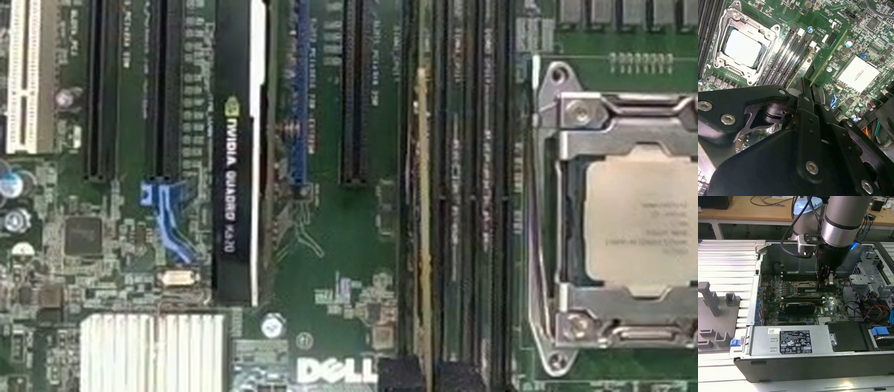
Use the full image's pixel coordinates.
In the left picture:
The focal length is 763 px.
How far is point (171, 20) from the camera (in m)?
0.243
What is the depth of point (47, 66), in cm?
23.5
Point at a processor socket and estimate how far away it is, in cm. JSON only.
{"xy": [642, 218], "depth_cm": 24.5}
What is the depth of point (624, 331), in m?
0.246
